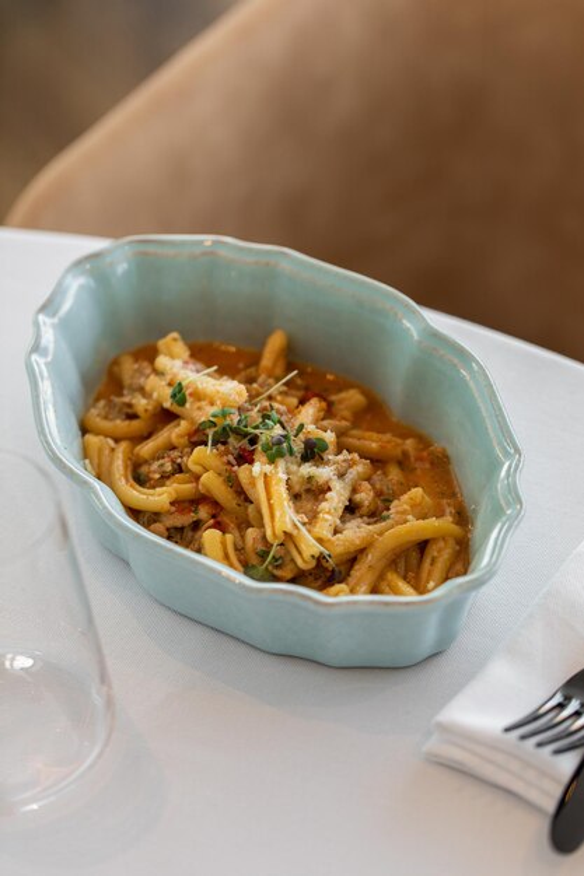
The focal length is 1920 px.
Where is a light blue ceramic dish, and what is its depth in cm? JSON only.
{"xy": [321, 337], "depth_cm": 81.9}
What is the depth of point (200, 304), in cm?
83.6
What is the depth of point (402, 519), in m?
0.714
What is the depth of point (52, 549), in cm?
62.8
